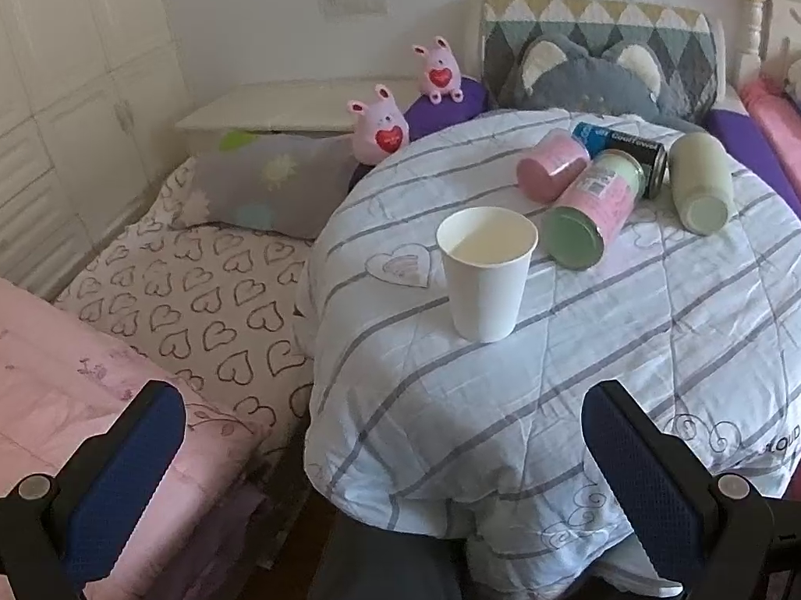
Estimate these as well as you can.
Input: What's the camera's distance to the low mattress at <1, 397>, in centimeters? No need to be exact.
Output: 59 centimeters
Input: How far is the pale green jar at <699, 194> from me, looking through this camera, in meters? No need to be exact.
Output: 0.40 meters
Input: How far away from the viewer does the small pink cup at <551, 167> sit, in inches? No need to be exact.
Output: 19 inches
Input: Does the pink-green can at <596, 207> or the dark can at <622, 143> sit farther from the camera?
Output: the dark can
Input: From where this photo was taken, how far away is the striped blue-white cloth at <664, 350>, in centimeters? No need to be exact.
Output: 33 centimeters
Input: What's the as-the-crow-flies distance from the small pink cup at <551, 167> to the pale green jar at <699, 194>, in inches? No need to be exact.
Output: 6 inches
